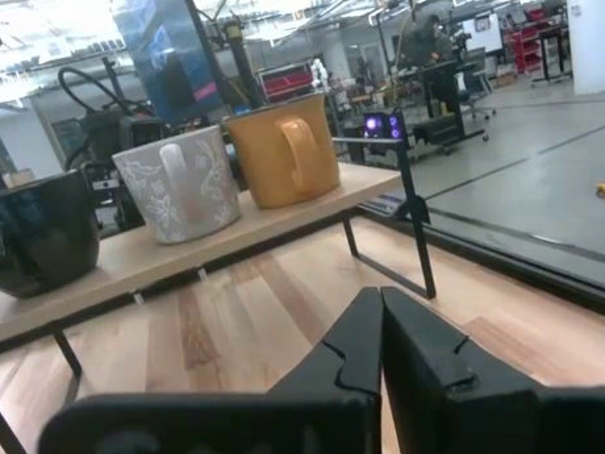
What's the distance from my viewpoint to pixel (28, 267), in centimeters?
About 34.5 cm.

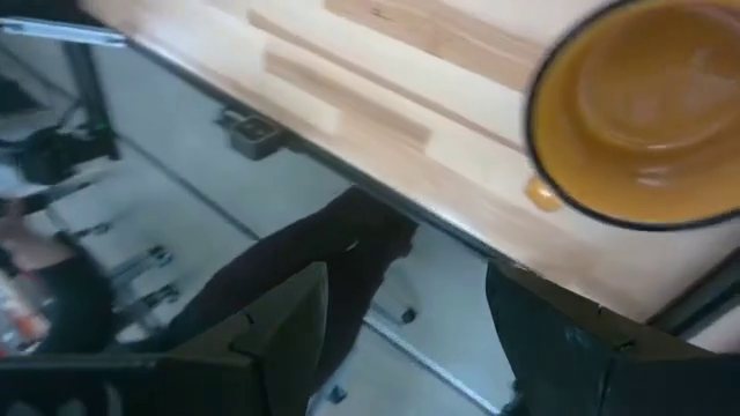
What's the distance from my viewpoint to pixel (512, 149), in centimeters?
About 30.7 cm.

